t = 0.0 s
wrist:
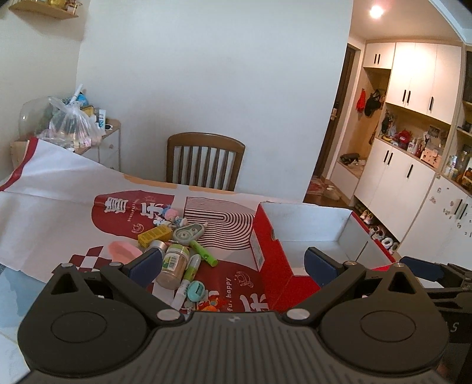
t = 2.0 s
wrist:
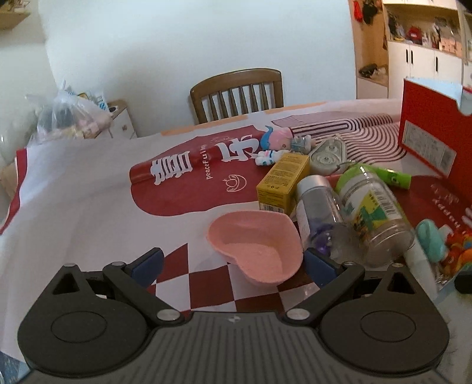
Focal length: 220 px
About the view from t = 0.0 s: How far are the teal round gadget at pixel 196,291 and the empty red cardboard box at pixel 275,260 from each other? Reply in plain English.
Measured point to point, the teal round gadget at pixel 196,291 and the empty red cardboard box at pixel 275,260 are 14.9 cm apart.

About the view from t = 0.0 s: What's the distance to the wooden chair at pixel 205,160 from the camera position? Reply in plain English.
The camera sees the wooden chair at pixel 205,160 at a depth of 133.9 cm.

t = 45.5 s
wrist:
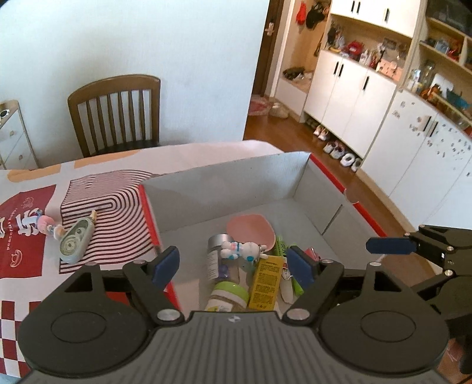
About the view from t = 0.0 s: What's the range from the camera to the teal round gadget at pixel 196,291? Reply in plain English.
From the look of it, the teal round gadget at pixel 196,291 is 35.5 cm from the camera.

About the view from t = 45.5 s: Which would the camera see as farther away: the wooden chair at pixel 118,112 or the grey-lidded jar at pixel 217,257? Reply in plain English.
Out of the wooden chair at pixel 118,112 and the grey-lidded jar at pixel 217,257, the one further from the camera is the wooden chair.

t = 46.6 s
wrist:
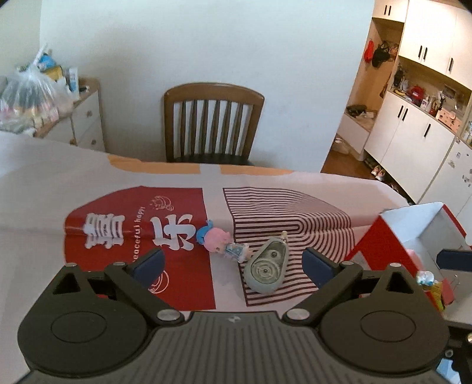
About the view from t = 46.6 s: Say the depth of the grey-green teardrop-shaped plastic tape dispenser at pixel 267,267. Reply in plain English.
In camera coordinates, the grey-green teardrop-shaped plastic tape dispenser at pixel 267,267 has a depth of 27.0 cm.

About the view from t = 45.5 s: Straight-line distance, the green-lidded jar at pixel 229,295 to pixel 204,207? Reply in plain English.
Measured point to point, the green-lidded jar at pixel 229,295 and pixel 204,207 are 14.5 cm apart.

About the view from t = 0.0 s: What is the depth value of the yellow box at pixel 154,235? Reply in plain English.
The yellow box at pixel 154,235 appears at a camera distance of 44.2 cm.

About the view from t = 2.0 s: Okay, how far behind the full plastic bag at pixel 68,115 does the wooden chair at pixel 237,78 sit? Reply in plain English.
Relative to the full plastic bag at pixel 68,115, the wooden chair at pixel 237,78 is further back by 42.2 cm.

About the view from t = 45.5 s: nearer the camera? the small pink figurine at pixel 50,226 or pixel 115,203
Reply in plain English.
Looking at the small pink figurine at pixel 50,226 and pixel 115,203, the camera sits closer to the small pink figurine at pixel 50,226.

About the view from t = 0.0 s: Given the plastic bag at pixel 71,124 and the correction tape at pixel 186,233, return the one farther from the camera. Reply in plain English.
Comparing the correction tape at pixel 186,233 and the plastic bag at pixel 71,124, the more distant object is the plastic bag.

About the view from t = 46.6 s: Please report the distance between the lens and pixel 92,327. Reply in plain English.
Pixel 92,327 is at a depth of 4.7 cm.

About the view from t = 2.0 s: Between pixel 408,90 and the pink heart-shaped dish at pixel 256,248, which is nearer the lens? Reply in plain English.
Looking at the pink heart-shaped dish at pixel 256,248 and pixel 408,90, the camera sits closer to the pink heart-shaped dish at pixel 256,248.

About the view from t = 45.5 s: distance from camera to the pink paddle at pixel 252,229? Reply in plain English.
The pink paddle at pixel 252,229 lies at roughly 33.7 cm from the camera.

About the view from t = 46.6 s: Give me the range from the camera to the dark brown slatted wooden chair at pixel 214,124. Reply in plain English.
The dark brown slatted wooden chair at pixel 214,124 appears at a camera distance of 103.3 cm.

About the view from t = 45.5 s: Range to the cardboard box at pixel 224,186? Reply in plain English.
From where the picture was taken, the cardboard box at pixel 224,186 is about 32.8 cm away.

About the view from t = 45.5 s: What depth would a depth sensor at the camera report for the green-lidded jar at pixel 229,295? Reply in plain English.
Looking through the camera, the green-lidded jar at pixel 229,295 is about 23.6 cm away.

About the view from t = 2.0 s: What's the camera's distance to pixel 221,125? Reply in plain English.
Pixel 221,125 lies at roughly 43.4 cm from the camera.

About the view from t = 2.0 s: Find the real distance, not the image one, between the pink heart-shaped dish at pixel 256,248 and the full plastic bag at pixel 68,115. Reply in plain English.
The straight-line distance between the pink heart-shaped dish at pixel 256,248 and the full plastic bag at pixel 68,115 is 72.4 cm.

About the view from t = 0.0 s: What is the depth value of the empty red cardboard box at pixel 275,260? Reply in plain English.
The estimated depth of the empty red cardboard box at pixel 275,260 from the camera is 37.4 cm.

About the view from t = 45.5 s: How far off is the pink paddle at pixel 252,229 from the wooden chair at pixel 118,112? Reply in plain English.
A straight line from the wooden chair at pixel 118,112 to the pink paddle at pixel 252,229 would be 97.3 cm long.

